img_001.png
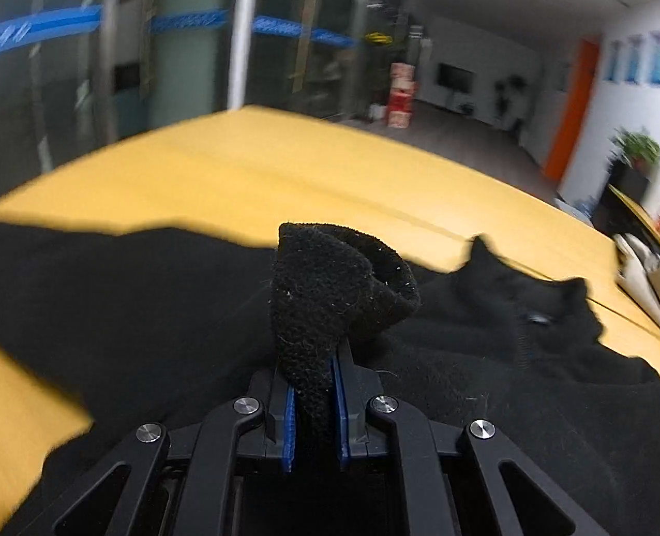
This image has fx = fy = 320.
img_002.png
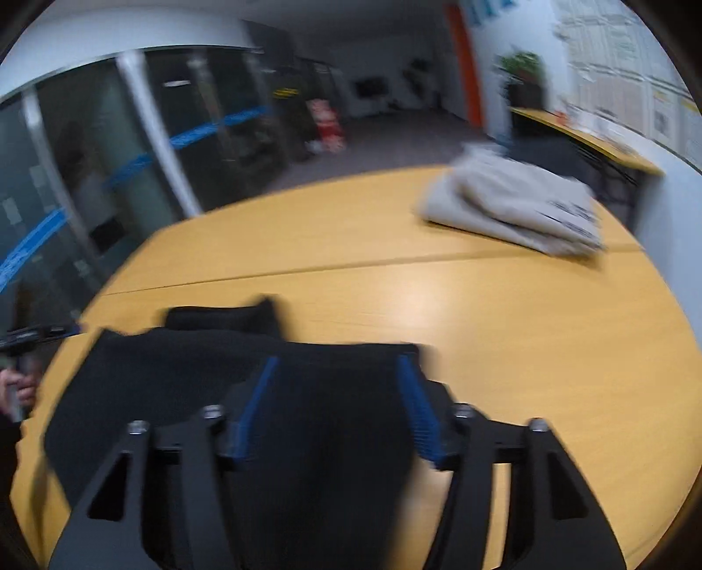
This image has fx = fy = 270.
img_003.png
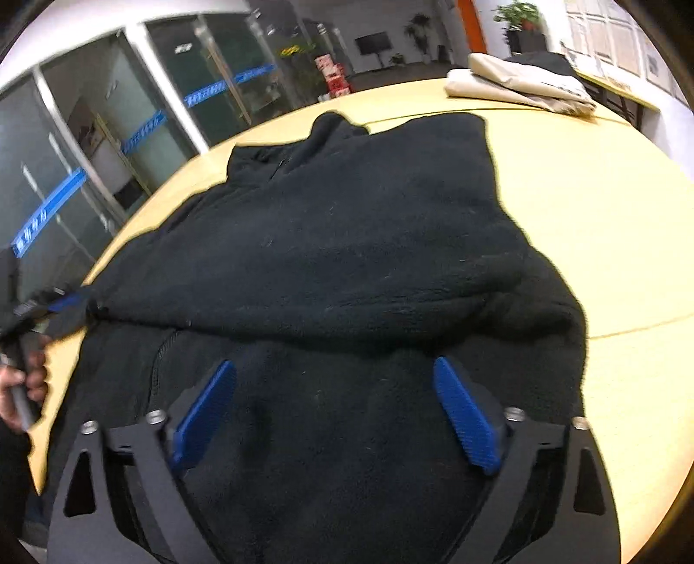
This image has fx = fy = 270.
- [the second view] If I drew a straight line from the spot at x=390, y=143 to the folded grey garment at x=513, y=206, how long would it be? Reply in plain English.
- 385.9 cm
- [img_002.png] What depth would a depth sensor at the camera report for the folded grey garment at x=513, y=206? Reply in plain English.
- 30.3 cm from the camera.
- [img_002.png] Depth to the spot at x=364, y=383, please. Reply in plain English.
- That's 21.5 cm.
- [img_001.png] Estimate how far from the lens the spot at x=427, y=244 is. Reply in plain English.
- Roughly 38.3 cm.
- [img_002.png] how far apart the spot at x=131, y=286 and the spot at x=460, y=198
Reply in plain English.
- That's roughly 77.6 cm.
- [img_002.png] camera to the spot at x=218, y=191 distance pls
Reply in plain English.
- Estimated at 252.4 cm.
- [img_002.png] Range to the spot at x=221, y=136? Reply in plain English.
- Around 249.0 cm.
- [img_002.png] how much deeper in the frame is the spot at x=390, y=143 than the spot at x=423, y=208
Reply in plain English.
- Close to 313.6 cm.
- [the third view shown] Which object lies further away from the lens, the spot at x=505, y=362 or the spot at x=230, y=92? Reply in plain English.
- The more distant is the spot at x=230, y=92.
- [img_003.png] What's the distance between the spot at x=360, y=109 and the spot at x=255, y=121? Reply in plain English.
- approx 296.0 cm
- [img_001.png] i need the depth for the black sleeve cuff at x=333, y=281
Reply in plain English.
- About 10.7 cm.
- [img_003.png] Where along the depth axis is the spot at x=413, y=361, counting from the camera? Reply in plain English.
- Approximately 11.4 cm.
